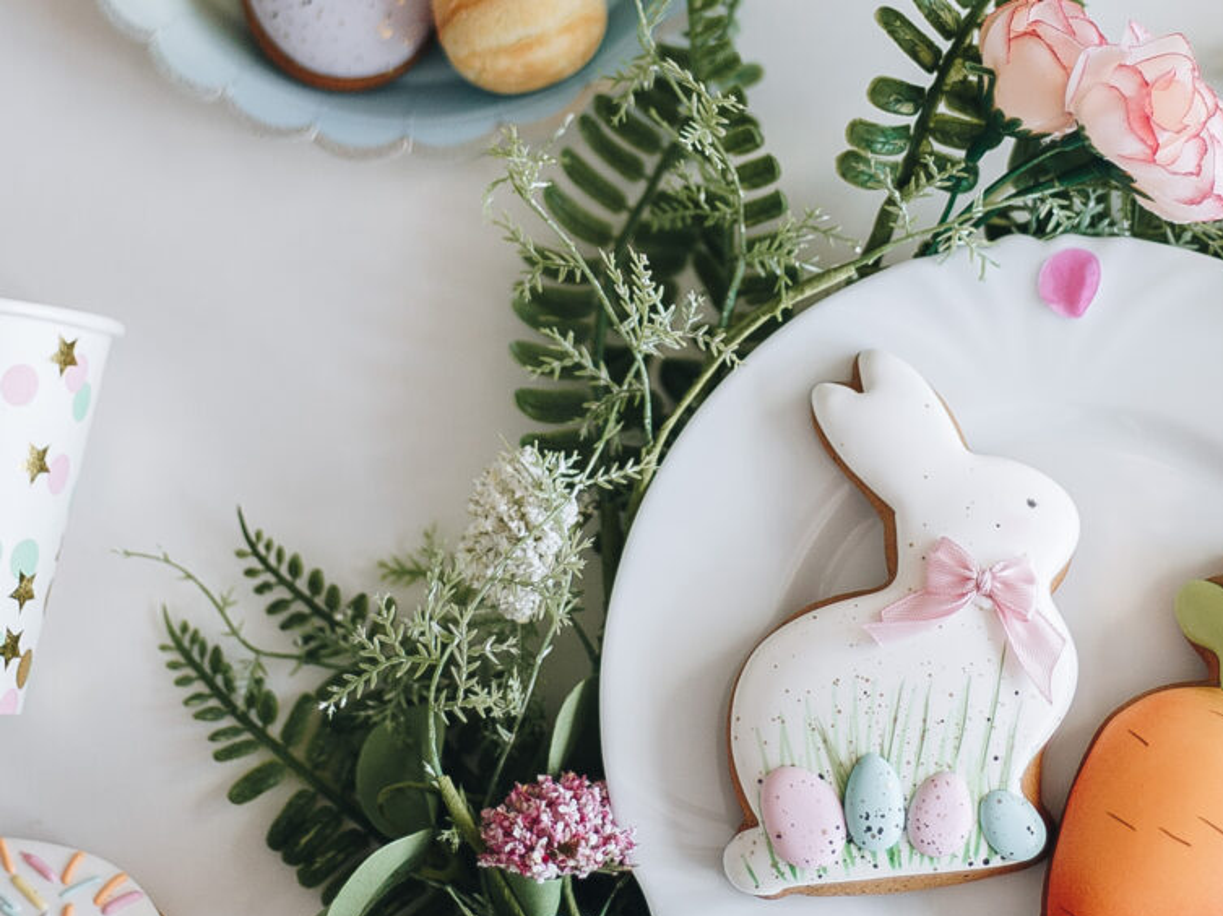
**Give me the depth of the pink icing bow.**
37 centimetres.

**how far apart the spot at pixel (845, 18) and the pink icing bow at (963, 590)**
15 centimetres.

**Say how far the carrot-shaped cookie at (1212, 783) is from the pink icing egg at (803, 817).**
9 centimetres.

**I'd like the distance from the camera to the bunny-shaped cookie at (908, 668).**
38 centimetres.

**How far is the carrot-shaped cookie at (1212, 783) from me, looking through this camera?**
37 centimetres.

**What depth would a depth sensor at the camera report for the speckled candy egg at (874, 804)?**
38 centimetres.

**The pink icing egg at (803, 817) — depth?**
37 centimetres.

